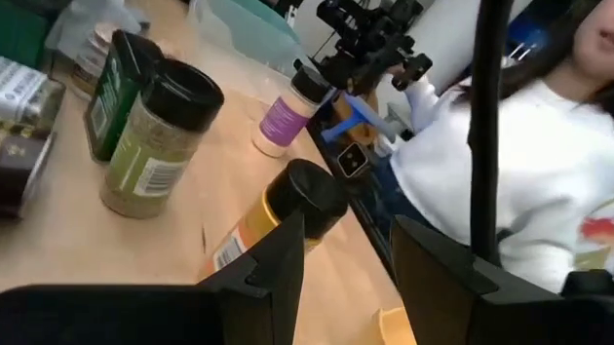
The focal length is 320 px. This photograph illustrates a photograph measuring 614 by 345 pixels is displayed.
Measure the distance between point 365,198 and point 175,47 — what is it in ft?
1.120

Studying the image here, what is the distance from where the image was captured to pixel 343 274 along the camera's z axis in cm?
32.1

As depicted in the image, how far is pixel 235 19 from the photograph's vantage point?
53.9 centimetres

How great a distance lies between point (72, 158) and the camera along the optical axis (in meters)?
0.222

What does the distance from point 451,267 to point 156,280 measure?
190 millimetres

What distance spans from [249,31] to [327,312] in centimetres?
48.3

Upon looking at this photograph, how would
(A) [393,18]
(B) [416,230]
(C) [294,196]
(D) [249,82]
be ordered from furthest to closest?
1. (A) [393,18]
2. (D) [249,82]
3. (C) [294,196]
4. (B) [416,230]

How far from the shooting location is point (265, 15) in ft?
2.216

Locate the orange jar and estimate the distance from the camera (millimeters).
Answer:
[274, 215], 181 millimeters

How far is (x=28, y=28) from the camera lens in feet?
0.769

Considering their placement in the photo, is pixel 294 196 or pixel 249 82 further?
pixel 249 82

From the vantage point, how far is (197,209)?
26.1 cm

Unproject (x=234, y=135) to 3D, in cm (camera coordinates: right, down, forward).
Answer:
(-8.5, -4.3, 37.4)

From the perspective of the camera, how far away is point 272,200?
0.601 ft

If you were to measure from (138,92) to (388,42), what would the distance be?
78.9 centimetres

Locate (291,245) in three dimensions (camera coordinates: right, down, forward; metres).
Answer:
(-0.004, 0.019, 0.081)

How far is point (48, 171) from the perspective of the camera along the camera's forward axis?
0.673 feet

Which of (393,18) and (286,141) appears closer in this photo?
(286,141)
